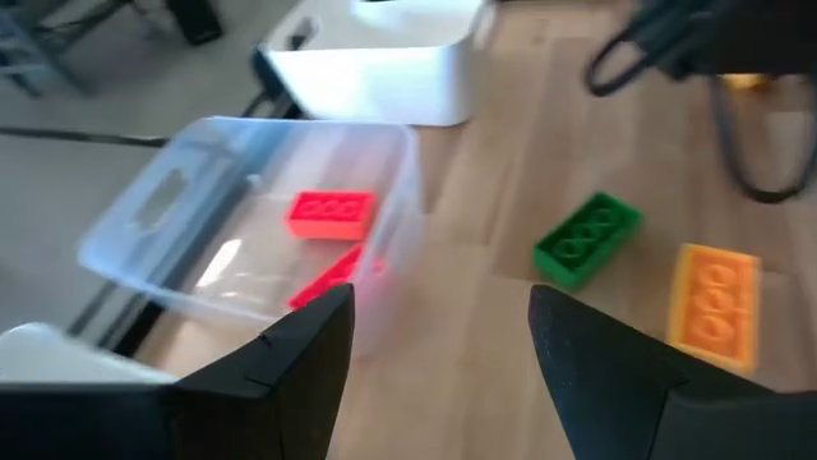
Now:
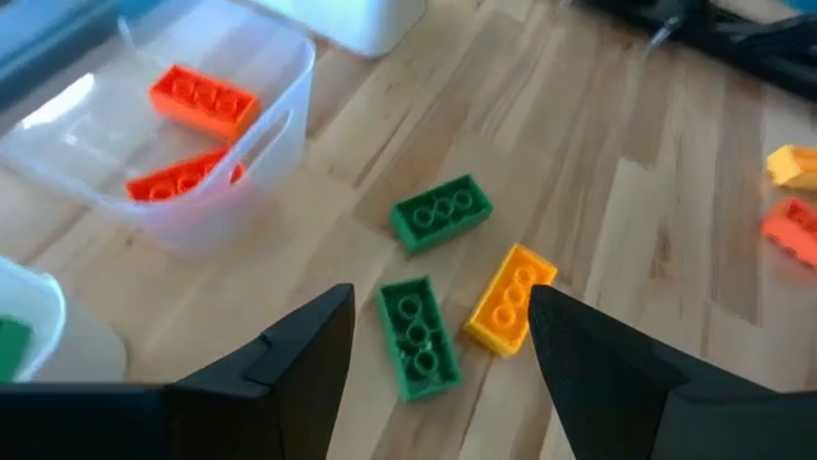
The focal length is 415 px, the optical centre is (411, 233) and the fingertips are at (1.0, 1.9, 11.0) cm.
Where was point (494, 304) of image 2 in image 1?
[691, 317]
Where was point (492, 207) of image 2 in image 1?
[640, 215]
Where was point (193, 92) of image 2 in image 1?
[320, 210]
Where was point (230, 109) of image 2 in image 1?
[352, 212]
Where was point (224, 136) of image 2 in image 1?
[353, 236]
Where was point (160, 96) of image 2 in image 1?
[295, 223]
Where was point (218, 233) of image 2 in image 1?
[375, 325]
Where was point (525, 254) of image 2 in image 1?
[704, 253]
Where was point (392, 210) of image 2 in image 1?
[533, 253]
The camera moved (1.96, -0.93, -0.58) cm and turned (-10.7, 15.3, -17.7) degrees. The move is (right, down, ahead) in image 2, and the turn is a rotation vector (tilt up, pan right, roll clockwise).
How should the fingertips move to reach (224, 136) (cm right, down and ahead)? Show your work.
Match in image 1: (353, 236)
Lens distortion: small, but the shift is too small to rely on once the turn is undone
Depth by eye ≈ 28.6 cm
Right of the camera ≈ -13.0 cm
Down from the camera ≈ -6.8 cm
Offset = (right, down, depth) - fingertips = (-13.0, -6.8, 28.6) - (1.0, 1.9, 11.0) = (-14.0, -8.7, 17.6) cm
Between the fingers? no
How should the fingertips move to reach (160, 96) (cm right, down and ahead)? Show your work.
Match in image 1: (295, 223)
Lens distortion: small, but the shift is too small to rely on once the turn is undone
Depth by eye ≈ 27.6 cm
Right of the camera ≈ -16.9 cm
Down from the camera ≈ -9.3 cm
Offset = (right, down, depth) - fingertips = (-16.9, -9.3, 27.6) - (1.0, 1.9, 11.0) = (-17.9, -11.2, 16.6) cm
Between the fingers? no
